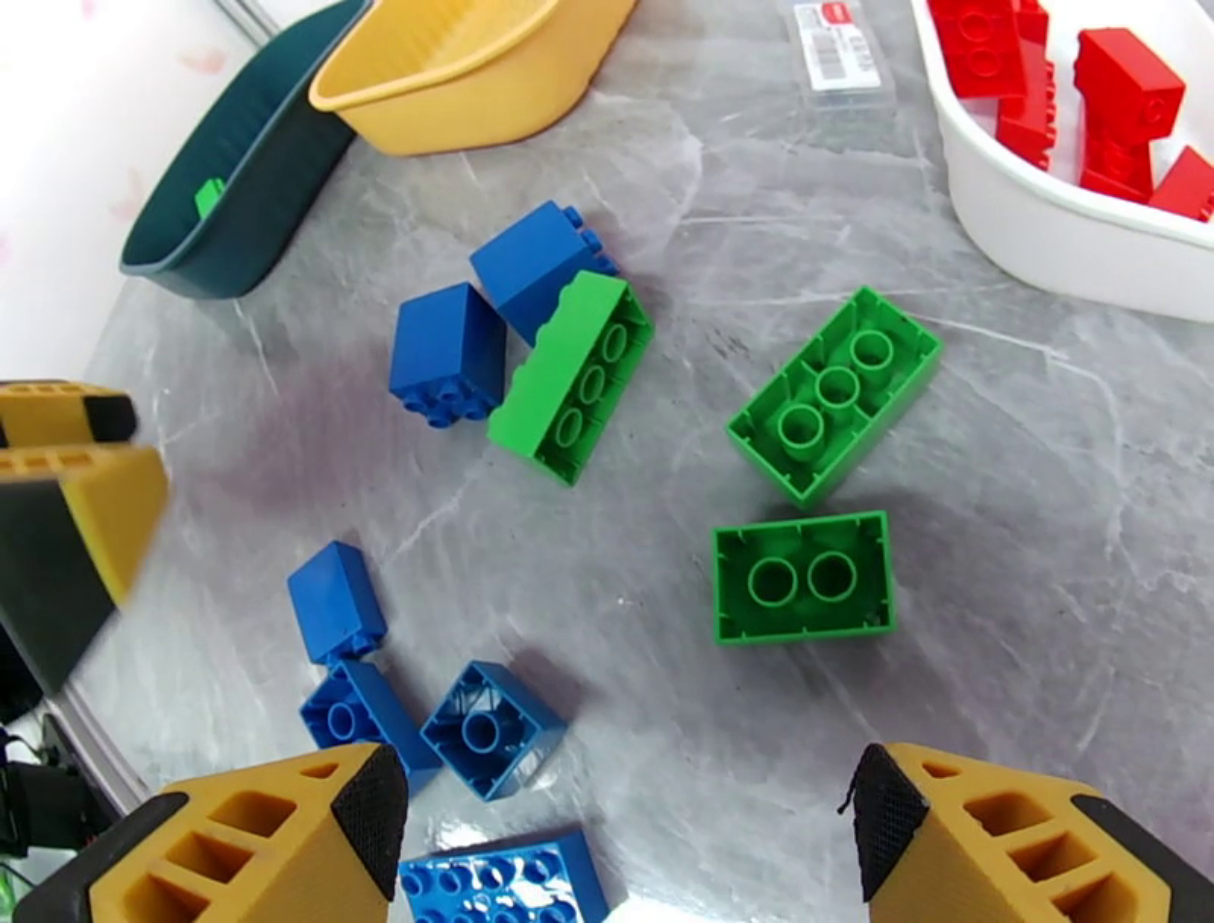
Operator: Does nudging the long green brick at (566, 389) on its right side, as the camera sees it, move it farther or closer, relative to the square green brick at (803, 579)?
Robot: farther
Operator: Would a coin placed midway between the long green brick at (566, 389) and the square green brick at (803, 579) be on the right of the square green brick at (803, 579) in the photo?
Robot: no
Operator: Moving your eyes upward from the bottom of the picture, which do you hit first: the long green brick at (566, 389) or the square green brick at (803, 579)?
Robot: the square green brick
